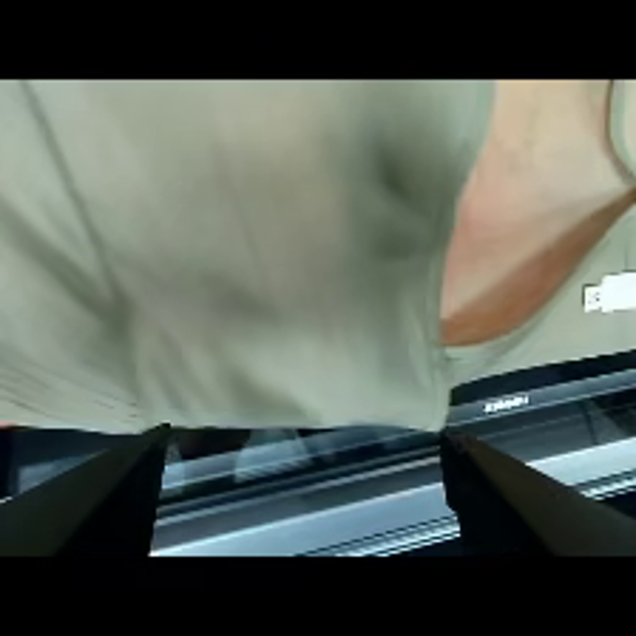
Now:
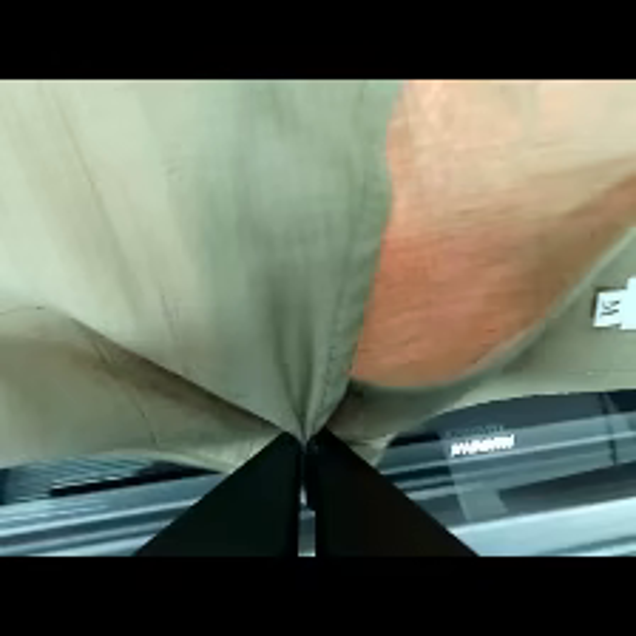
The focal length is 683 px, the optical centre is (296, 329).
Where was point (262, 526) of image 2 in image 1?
on the gripper
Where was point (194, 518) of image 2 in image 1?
on the gripper
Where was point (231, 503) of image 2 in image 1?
on the gripper
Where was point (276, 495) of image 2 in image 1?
on the gripper
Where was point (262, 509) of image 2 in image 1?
on the gripper
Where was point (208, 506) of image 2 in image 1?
on the gripper
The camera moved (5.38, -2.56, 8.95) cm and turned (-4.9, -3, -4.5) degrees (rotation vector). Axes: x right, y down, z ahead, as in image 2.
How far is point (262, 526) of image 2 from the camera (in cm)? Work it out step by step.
Match in image 1: it moves with the camera, so can't triangulate
Estimated depth ≈ 10.8 cm
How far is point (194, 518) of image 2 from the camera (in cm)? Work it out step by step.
Match in image 1: it moves with the camera, so can't triangulate
Estimated depth ≈ 11.5 cm
